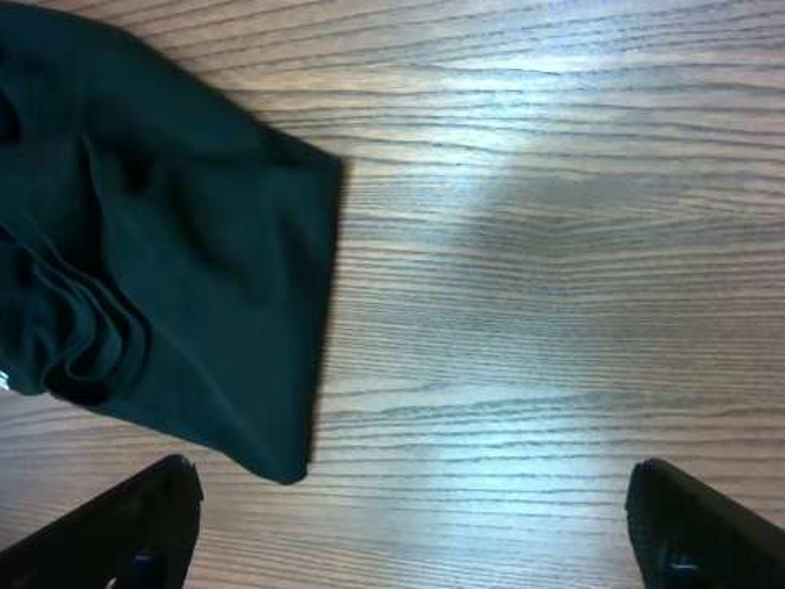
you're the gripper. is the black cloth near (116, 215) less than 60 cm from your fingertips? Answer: Yes.
